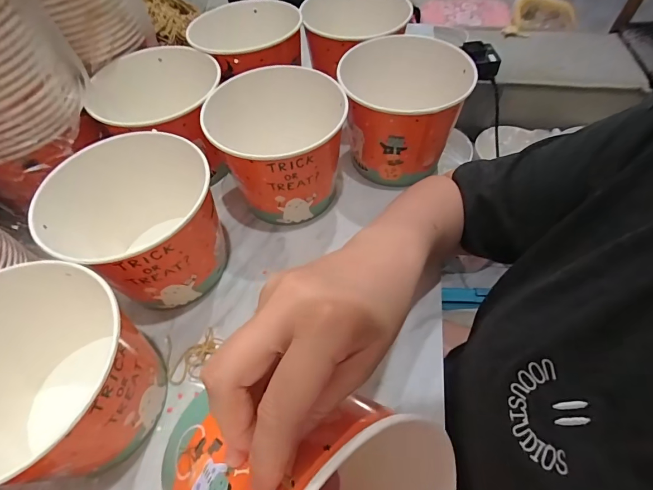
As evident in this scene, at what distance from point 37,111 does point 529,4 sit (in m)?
1.313

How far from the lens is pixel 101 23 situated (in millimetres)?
446

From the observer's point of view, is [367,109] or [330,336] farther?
[367,109]

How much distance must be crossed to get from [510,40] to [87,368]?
100.5 centimetres

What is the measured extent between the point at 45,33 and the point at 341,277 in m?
0.417

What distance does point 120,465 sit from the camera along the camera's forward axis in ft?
1.099

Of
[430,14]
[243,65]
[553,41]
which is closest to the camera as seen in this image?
[243,65]

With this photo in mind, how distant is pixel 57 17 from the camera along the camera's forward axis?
0.414 m

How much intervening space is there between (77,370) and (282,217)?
0.277 meters

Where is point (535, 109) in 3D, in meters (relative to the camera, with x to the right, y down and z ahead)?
(0.464, -0.301, 0.809)

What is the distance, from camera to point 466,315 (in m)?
0.696

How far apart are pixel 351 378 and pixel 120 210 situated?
36.4 centimetres

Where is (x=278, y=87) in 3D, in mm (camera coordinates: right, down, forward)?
(-60, -197, 456)

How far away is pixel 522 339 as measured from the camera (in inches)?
10.63

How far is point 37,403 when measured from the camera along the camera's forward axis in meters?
0.361

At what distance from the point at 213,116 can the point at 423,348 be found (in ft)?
1.229

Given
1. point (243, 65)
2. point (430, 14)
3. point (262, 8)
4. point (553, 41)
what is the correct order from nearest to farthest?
point (243, 65) → point (262, 8) → point (553, 41) → point (430, 14)

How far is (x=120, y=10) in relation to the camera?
456 millimetres

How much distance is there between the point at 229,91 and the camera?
45.1 centimetres

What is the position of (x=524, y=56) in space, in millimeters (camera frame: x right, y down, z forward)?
(430, -409, 789)

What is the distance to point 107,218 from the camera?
416mm

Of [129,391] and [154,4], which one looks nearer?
[129,391]

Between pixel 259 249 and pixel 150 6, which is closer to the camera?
pixel 259 249
